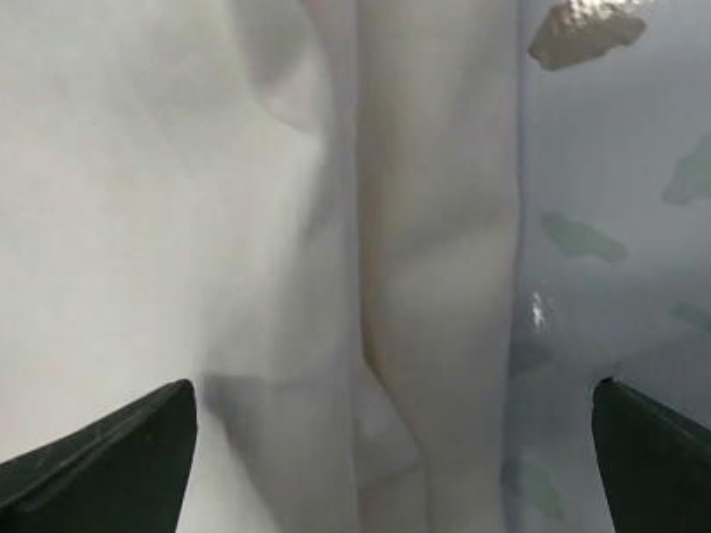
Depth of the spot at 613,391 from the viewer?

13.3 centimetres

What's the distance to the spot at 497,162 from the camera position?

13.8 centimetres

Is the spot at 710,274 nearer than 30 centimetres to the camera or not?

Yep

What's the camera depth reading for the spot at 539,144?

13.9 centimetres

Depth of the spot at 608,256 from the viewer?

13.8 centimetres

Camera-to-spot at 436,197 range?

13.9 centimetres

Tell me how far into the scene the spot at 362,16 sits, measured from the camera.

13.1 centimetres

